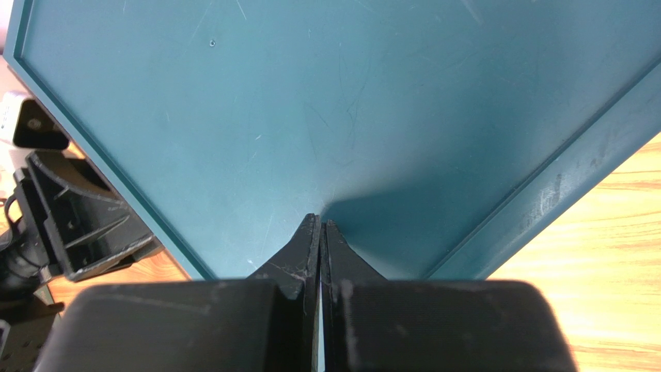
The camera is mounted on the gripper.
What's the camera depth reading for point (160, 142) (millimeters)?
191 millimetres
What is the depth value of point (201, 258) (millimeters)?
191 millimetres
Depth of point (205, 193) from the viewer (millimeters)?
182 millimetres
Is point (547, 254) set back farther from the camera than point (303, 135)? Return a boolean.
True
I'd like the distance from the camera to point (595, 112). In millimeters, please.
103 millimetres
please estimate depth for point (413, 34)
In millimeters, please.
124 millimetres
